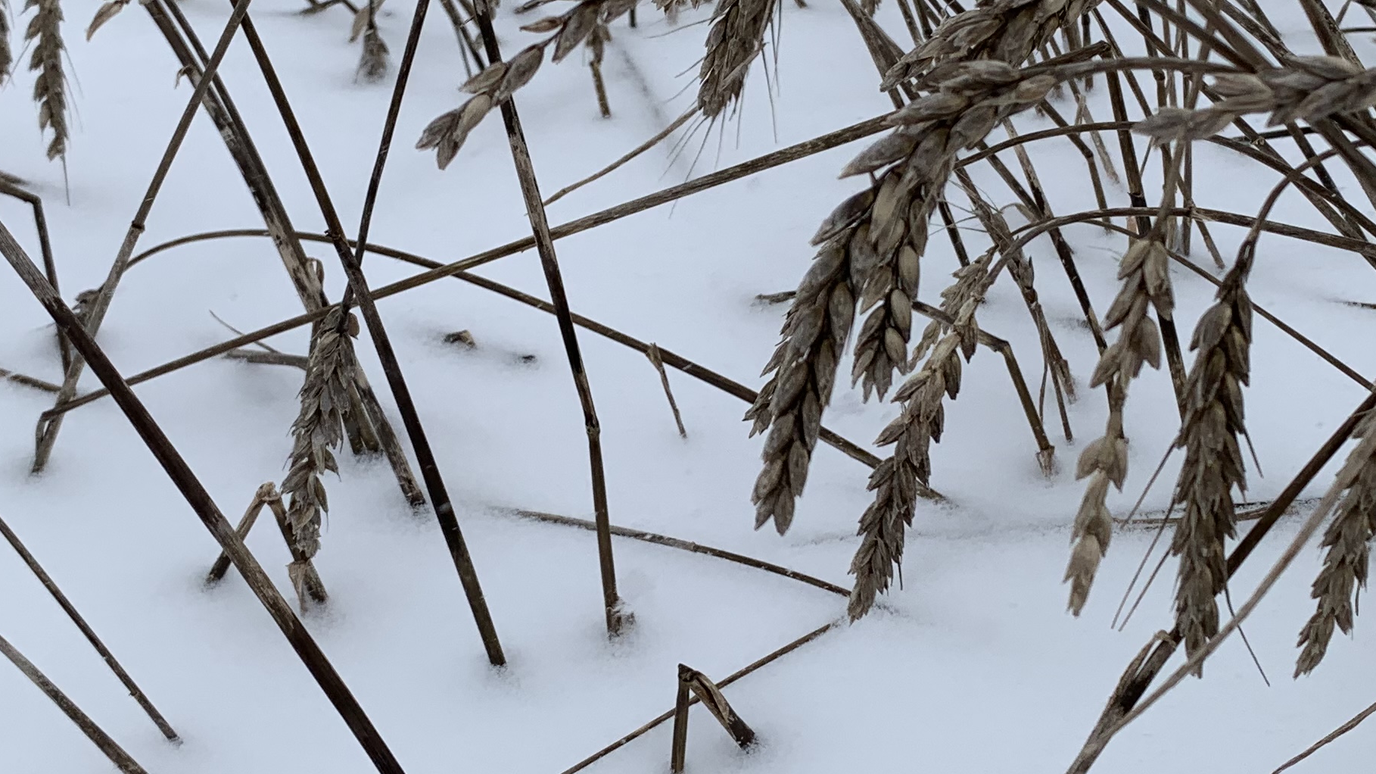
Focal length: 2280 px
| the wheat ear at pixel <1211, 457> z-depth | 39.5 cm |
